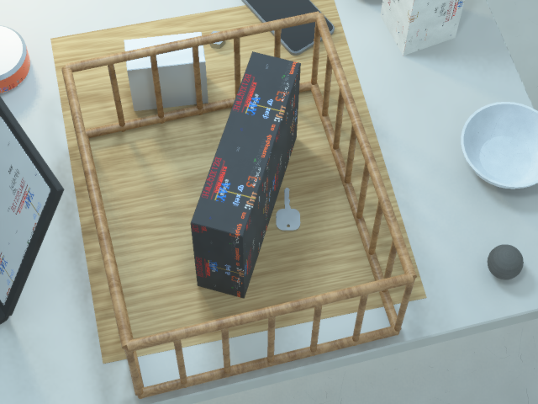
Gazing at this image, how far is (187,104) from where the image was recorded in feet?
4.591

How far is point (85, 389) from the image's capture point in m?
1.229

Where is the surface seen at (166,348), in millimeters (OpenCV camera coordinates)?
(-112, 159, 1252)

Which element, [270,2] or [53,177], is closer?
[53,177]

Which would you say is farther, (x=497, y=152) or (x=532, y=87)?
(x=532, y=87)

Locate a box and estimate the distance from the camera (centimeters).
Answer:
(246, 175), 117.6 centimeters

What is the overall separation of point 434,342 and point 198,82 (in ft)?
1.319

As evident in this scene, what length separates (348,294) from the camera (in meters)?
1.122

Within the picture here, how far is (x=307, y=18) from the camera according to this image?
128.1 cm

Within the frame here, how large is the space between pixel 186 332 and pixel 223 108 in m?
0.377

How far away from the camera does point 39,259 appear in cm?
130.1

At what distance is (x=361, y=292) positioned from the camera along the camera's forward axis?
3.687 feet

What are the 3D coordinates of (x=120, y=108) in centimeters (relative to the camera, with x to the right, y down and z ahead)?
(-17.3, -10.9, 133.9)

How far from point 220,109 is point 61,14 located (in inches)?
9.88

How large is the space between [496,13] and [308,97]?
1043 mm

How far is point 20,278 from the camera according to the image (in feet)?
3.975

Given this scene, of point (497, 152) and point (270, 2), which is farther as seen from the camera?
point (270, 2)

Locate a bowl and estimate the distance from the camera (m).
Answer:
(503, 144), 1.375 m

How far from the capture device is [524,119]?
4.494 ft
